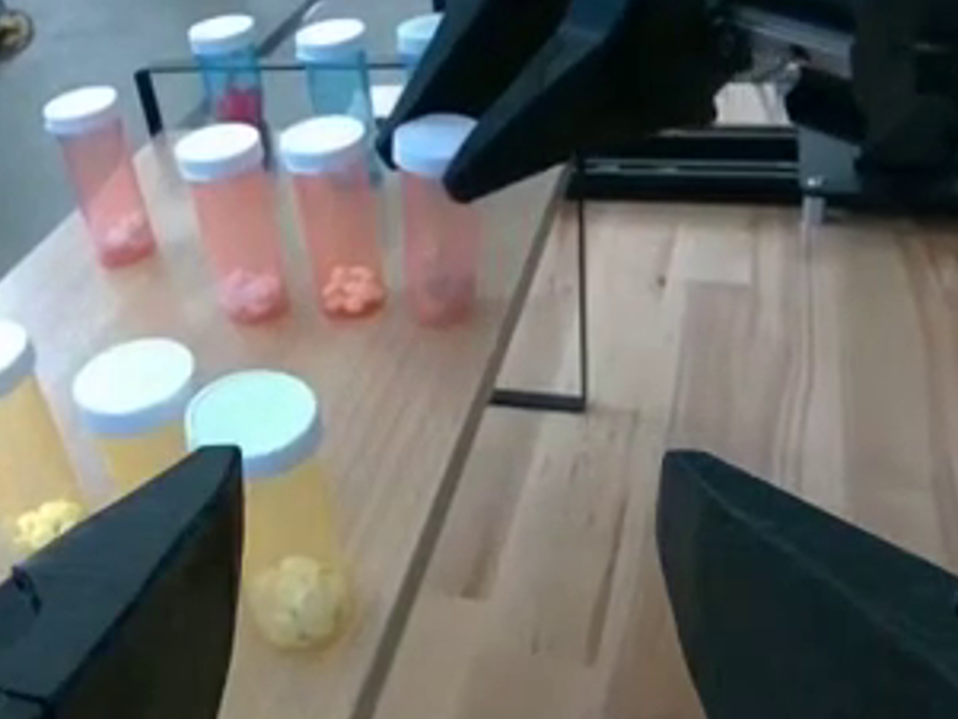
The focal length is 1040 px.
<question>In the OpenGL convention, where the camera looks down the negative z axis, which object has a z value nearer to zero, the pink medicine bottle at 218,151 or the white cap at 253,411?
(A) the pink medicine bottle
(B) the white cap</question>
<answer>(B) the white cap</answer>
<question>If the photo were flipped upside down, which of the white cap at 253,411 or the pink medicine bottle at 218,151 would end up nearer the top edge?
(A) the pink medicine bottle
(B) the white cap</question>
<answer>(B) the white cap</answer>
<question>Cutting a taut straight cable from the camera to each object, which object, the pink medicine bottle at 218,151 or the white cap at 253,411, gets the shorter cable?
(A) the pink medicine bottle
(B) the white cap</question>
<answer>(B) the white cap</answer>
